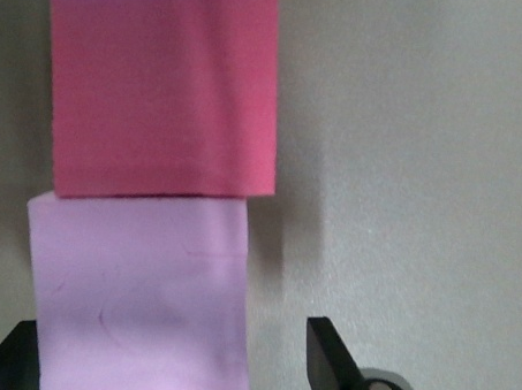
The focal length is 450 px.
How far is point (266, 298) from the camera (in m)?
0.181
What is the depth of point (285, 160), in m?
0.177
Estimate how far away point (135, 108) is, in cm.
11.7
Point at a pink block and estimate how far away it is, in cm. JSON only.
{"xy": [165, 55], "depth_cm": 11.6}
